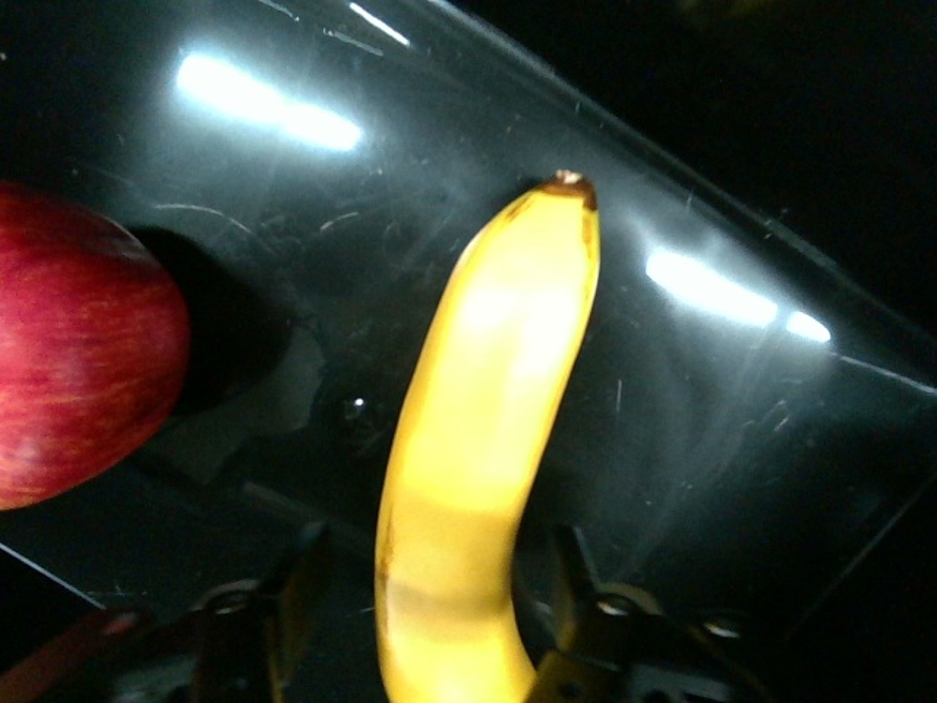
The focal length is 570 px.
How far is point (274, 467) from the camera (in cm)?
17.6
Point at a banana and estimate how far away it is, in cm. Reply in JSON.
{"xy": [513, 314], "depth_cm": 12.3}
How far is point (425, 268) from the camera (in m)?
0.16
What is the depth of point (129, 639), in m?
0.10
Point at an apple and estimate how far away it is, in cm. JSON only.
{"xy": [92, 311], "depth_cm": 11.5}
